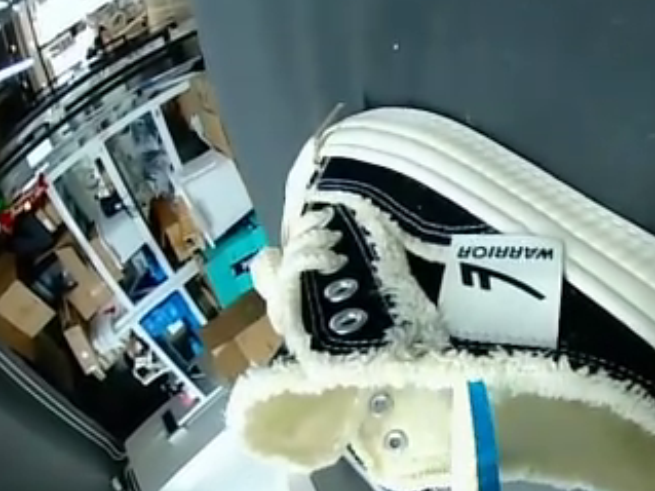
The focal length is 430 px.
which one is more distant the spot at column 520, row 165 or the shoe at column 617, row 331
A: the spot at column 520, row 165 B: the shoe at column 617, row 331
A
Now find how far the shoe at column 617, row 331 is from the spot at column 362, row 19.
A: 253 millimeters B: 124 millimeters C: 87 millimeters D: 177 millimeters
D
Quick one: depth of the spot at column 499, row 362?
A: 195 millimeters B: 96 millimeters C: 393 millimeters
B
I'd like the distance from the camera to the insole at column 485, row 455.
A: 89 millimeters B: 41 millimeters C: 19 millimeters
A
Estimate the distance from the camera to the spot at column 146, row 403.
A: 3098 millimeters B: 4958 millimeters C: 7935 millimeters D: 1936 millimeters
A
